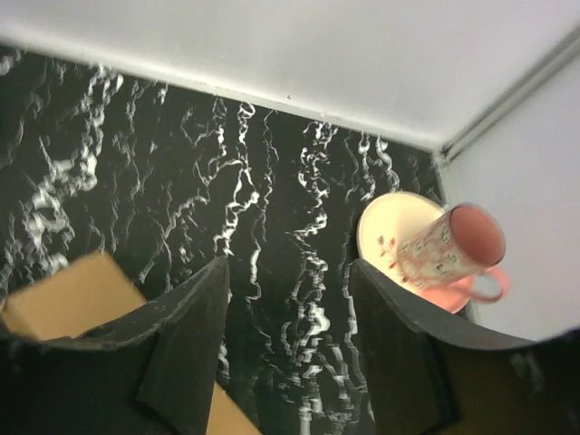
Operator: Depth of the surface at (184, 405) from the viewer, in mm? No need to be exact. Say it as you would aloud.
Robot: eighty-nine millimetres
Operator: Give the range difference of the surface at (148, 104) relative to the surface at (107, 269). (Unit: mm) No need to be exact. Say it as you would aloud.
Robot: two hundred ninety-one millimetres
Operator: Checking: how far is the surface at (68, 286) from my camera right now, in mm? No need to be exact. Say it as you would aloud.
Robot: two hundred twenty millimetres
